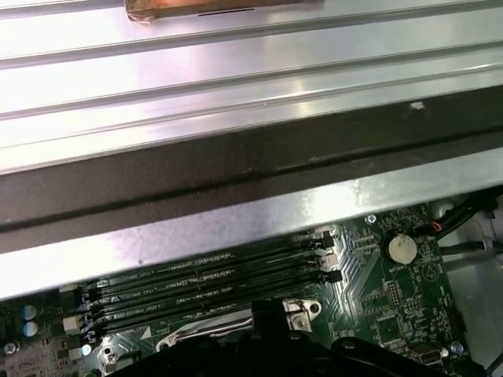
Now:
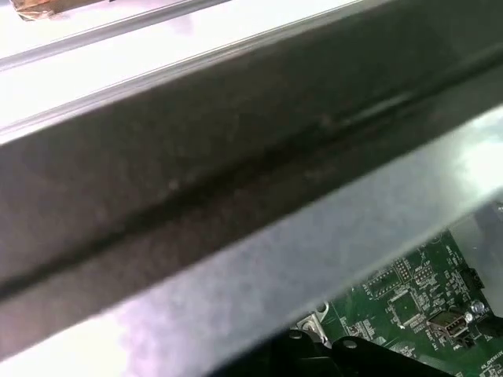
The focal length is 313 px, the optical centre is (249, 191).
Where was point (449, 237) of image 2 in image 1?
[444, 279]
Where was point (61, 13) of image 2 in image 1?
[159, 19]
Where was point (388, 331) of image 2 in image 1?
hidden
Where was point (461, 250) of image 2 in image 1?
[454, 293]
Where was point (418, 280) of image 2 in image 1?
[407, 309]
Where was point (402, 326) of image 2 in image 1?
[382, 345]
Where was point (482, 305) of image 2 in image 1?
[461, 347]
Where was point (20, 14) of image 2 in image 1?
[128, 15]
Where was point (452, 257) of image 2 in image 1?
[443, 297]
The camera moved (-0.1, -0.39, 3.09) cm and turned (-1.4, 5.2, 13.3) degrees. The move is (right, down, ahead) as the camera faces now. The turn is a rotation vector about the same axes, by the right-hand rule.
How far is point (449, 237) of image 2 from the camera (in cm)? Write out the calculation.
Same point in image 1: (444, 279)
Lens distortion: small
Corrected for the turn = (444, 279) rotated by (1.4, -5.2, -13.3) degrees = (419, 225)
Disparity in x = 419 − 449 = -30 px
Pixels from centre = 419 − 249 = 170 px
Depth = (focal length × move right − pixels from centre × move ahead) / disparity = (313 × (-0.1) − 170 × 3.09) / (-30) = (-31.3 − 525.3) / (-30) = -556.6 / (-30) = 18.6 cm
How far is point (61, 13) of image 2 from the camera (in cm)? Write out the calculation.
Same point in image 1: (159, 19)
Lens distortion: small
Corrected for the turn = (159, 19) rotated by (1.4, -5.2, -13.3) degrees = (86, 32)
Disparity in x = 86 − 61 = 25 px
Pixels from centre = 86 − 249 = -163 px
Depth = (focal length × move right − pixels from centre × move ahead) / disparity = (313 × (-0.1) − (-163) × 3.09) / 25 = (-31.3 − (-503.67)) / 25 = 472.37 / 25 = 18.9 cm
